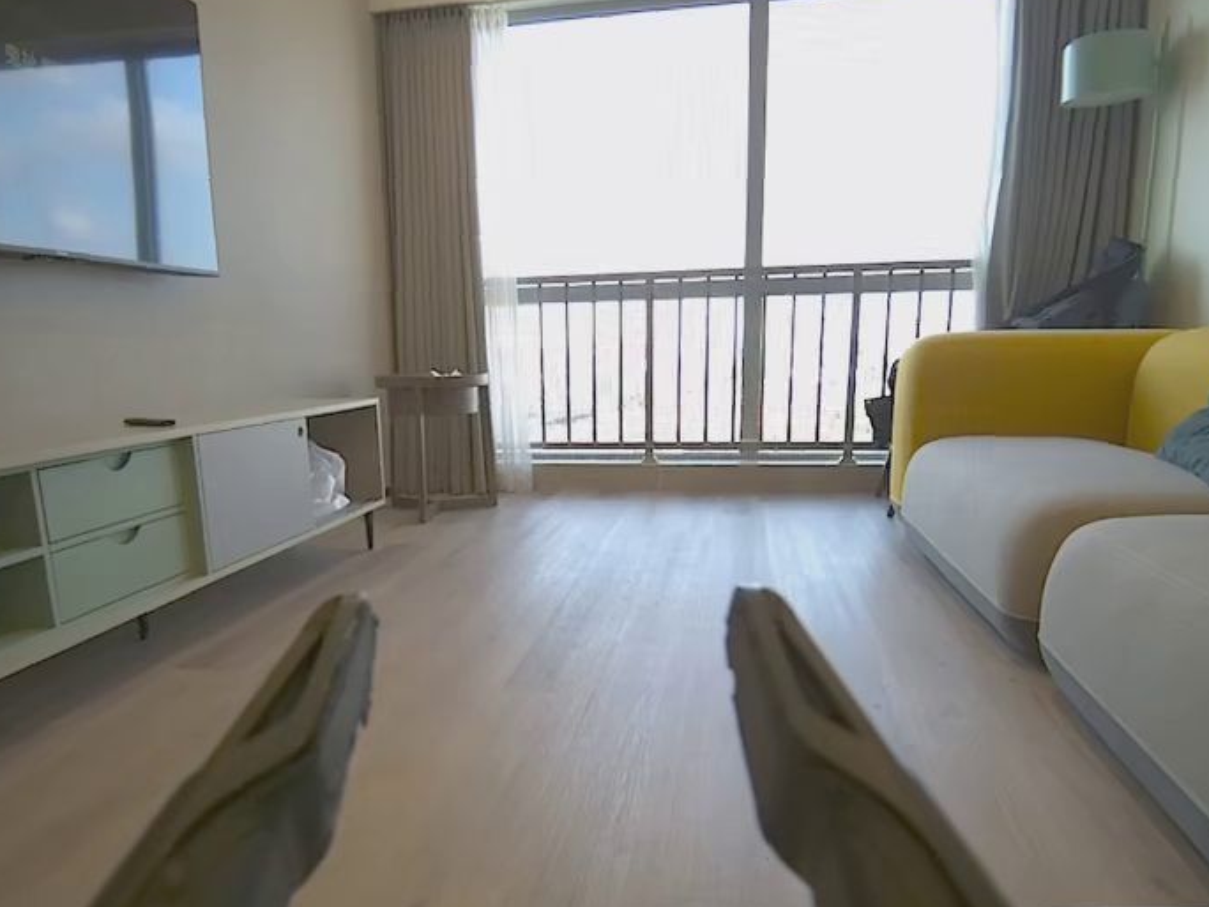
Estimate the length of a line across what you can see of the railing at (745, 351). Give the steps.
Physical span ≈ 74.6 cm
Endpoints: (743, 270), (749, 452)
Apparent span = √((749 − 743)² + (452 − 270)²) = 182 px
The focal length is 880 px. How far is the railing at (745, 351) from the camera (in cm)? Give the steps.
Distance = focal length × physical span / apparent span = 880 × 74.6 / 182 = 360.7 cm
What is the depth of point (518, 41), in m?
3.60
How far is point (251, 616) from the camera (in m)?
2.18
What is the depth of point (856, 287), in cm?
345.9
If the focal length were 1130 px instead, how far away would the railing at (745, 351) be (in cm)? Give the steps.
Distance = focal length × physical span / apparent span = 1130 × 74.6 / 182 = 463.2 cm
